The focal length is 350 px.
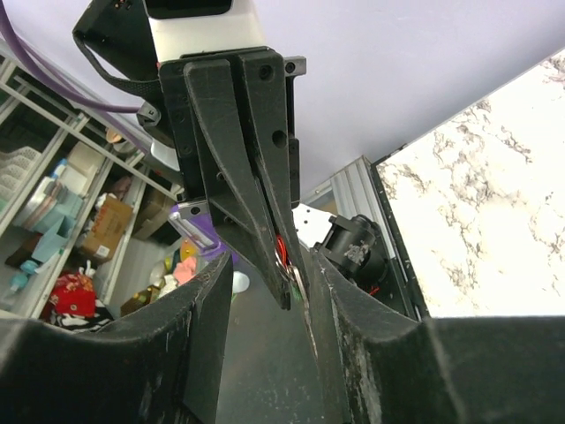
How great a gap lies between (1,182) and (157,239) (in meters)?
1.173

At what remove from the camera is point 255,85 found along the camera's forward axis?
0.168 meters

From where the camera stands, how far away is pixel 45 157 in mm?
2168

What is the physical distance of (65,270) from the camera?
6.378 feet

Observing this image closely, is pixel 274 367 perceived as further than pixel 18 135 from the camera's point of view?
No

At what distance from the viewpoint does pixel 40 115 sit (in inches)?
90.28

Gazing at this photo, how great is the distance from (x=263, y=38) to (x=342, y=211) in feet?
1.931

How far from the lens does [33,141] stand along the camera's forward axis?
2.277 metres

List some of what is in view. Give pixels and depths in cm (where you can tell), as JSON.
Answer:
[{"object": "keys", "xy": [288, 265], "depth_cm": 16.6}, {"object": "red keyring", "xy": [281, 246]}]

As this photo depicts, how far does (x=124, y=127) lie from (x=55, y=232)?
170.0 cm

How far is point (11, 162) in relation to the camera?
2075 mm

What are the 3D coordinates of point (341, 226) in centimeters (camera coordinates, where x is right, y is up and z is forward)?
(8.4, -1.9, 51.8)

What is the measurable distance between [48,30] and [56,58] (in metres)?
0.046

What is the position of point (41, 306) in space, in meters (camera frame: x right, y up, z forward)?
(-1.219, -0.460, 1.712)

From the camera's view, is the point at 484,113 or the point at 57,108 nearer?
the point at 484,113

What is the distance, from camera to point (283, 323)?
69.6 cm

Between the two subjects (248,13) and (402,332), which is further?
(248,13)

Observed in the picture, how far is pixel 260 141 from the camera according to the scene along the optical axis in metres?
0.172
